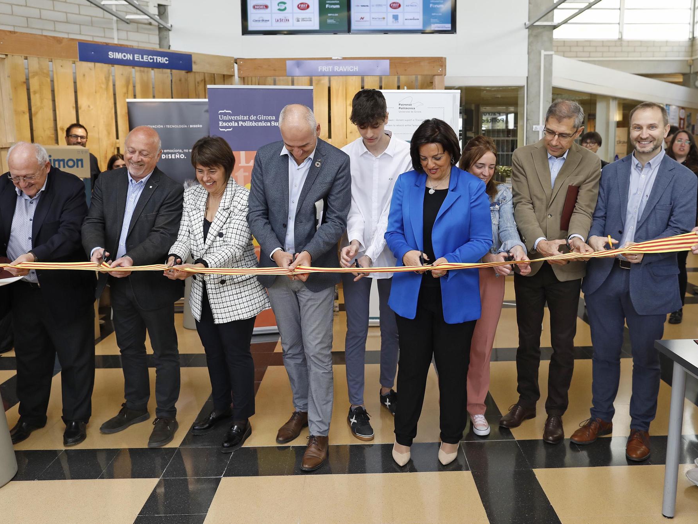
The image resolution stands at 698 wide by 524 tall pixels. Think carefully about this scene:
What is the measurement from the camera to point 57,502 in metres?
2.65

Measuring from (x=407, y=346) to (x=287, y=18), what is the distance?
6.43m

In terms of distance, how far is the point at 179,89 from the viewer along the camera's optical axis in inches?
269

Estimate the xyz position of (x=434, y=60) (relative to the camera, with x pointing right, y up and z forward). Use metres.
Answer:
(1.07, 2.52, 7.09)

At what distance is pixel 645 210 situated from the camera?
2868mm

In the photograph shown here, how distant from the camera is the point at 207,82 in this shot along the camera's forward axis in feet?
23.5

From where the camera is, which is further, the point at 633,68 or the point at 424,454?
the point at 633,68

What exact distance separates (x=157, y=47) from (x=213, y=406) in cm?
603

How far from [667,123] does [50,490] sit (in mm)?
3612

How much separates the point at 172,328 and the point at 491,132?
6.89 meters

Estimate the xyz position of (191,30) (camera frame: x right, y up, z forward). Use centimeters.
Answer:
(-220, 322, 780)

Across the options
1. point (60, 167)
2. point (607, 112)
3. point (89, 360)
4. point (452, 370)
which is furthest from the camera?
point (607, 112)

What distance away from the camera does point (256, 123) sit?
490cm

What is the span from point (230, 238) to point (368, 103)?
1028mm

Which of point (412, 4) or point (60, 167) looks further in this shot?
point (412, 4)

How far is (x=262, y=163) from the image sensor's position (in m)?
2.97

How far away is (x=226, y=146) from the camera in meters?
2.99

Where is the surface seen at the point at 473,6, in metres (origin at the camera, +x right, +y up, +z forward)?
(1.76, 3.61, 8.03)

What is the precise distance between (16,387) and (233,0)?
20.2 ft

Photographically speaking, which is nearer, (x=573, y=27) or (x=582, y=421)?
(x=582, y=421)

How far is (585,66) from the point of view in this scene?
31.0 feet

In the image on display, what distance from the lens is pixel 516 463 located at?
296 centimetres

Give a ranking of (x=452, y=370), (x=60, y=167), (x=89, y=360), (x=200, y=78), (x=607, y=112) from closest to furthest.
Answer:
(x=452, y=370) → (x=89, y=360) → (x=60, y=167) → (x=200, y=78) → (x=607, y=112)
